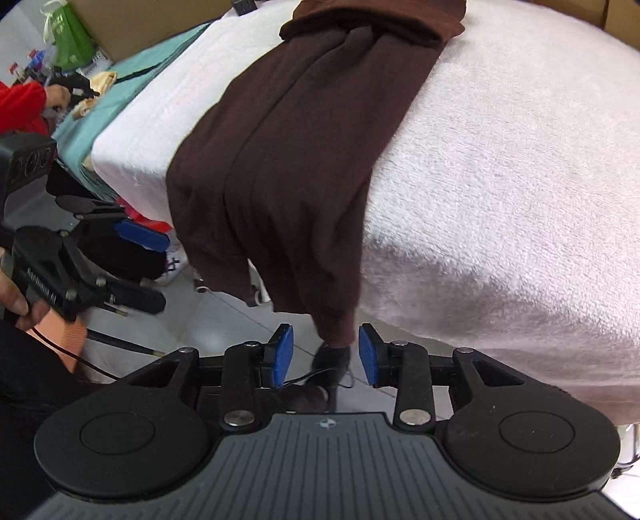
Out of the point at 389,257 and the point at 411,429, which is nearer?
the point at 411,429

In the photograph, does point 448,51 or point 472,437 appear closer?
point 472,437

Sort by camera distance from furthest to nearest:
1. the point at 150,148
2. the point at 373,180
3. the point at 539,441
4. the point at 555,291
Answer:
the point at 150,148
the point at 373,180
the point at 555,291
the point at 539,441

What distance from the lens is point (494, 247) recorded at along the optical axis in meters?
0.132

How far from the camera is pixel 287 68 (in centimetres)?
20.0

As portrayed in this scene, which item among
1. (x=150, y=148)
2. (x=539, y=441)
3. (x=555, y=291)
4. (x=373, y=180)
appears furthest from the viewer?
(x=150, y=148)

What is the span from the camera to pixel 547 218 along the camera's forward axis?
126 millimetres

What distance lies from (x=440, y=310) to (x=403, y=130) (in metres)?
0.113

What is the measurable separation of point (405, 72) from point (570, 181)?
0.136 metres

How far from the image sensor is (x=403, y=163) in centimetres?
15.9

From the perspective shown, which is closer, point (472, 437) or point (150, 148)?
point (472, 437)

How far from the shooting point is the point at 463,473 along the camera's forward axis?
4.2 cm

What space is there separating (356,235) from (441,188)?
5.4 cm

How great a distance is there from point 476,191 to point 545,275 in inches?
2.33

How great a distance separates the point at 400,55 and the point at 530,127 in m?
0.111

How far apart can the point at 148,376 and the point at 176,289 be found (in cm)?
105.3

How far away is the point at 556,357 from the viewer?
0.139 meters

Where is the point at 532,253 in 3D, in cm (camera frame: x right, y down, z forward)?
(10.4, -1.0, 12.4)

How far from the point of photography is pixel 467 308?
0.151m

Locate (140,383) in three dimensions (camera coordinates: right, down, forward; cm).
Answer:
(-5.3, 3.2, 6.9)

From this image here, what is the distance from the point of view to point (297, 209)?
157 millimetres

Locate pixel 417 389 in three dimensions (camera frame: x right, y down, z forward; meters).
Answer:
(0.024, 0.030, 0.070)

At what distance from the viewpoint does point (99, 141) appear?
0.287 meters
